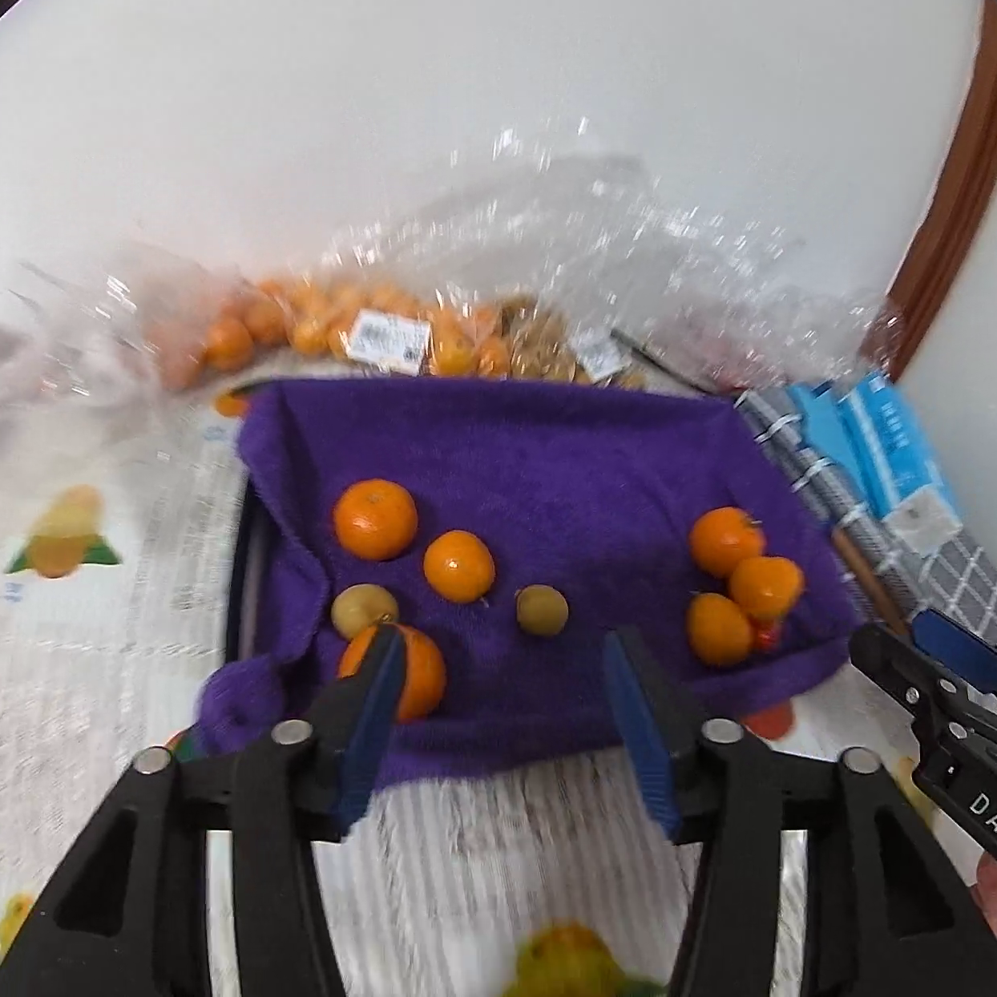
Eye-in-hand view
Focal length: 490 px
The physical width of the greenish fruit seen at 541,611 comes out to 0.024 m.
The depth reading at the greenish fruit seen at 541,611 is 0.221 m.
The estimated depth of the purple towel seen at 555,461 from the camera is 0.309 m.
